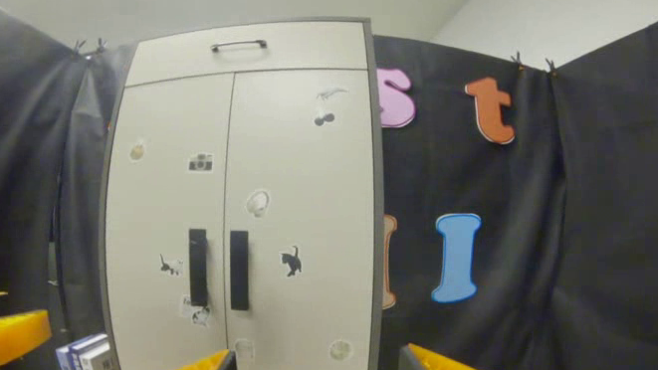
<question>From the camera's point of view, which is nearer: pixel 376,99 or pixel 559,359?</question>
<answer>Pixel 376,99</answer>
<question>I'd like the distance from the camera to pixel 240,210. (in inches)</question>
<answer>21.1 inches</answer>
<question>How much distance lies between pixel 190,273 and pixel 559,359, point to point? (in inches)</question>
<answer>48.7 inches</answer>
